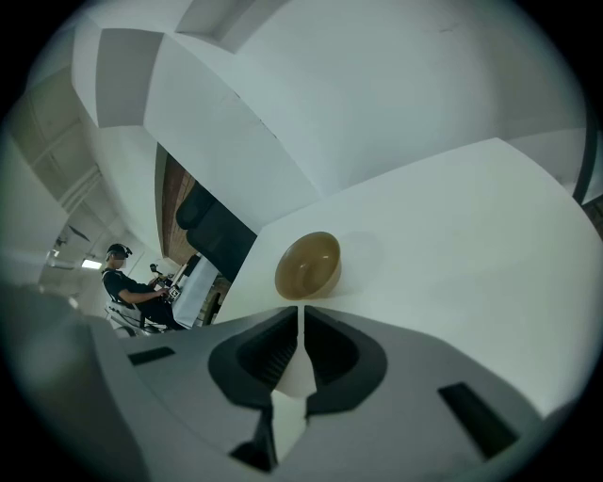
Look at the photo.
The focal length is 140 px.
What is the distance between the bowl at column 308, row 266 and the spot at pixel column 315, row 181, measured point to point? (in centimetres) No need to be exact.
25 centimetres
What depth does the camera see the spot at pixel column 320, row 226 at? (in centimetres) No need to be exact.
33 centimetres
The bowl at column 308, row 266: less than 40 centimetres from camera? Answer yes or no.
yes
